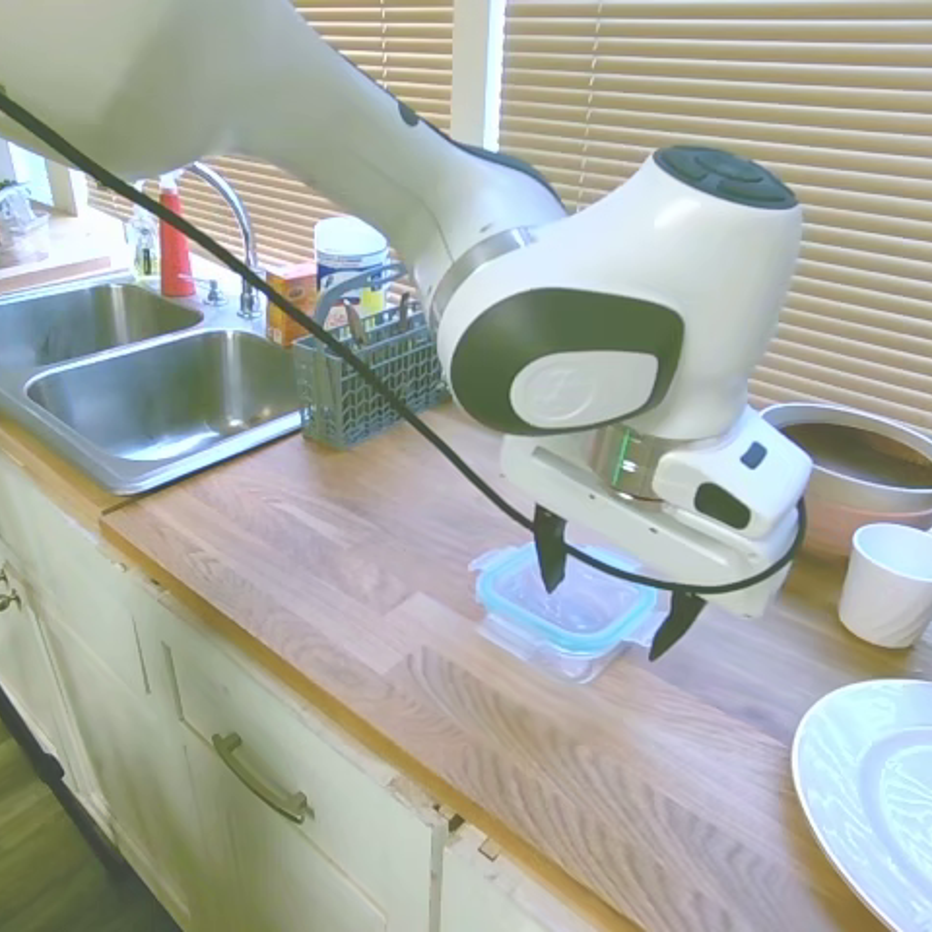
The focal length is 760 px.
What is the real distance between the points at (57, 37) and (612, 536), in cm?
40.3
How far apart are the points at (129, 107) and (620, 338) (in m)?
0.21
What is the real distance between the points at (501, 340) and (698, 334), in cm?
9.8
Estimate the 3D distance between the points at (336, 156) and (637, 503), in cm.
26.9
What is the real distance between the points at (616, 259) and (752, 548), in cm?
18.7
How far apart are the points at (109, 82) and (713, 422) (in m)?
0.31
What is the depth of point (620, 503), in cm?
47.8
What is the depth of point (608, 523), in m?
0.49
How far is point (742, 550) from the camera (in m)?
0.43
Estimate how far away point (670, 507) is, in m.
0.45
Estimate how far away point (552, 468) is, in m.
0.50
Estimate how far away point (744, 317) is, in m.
0.35
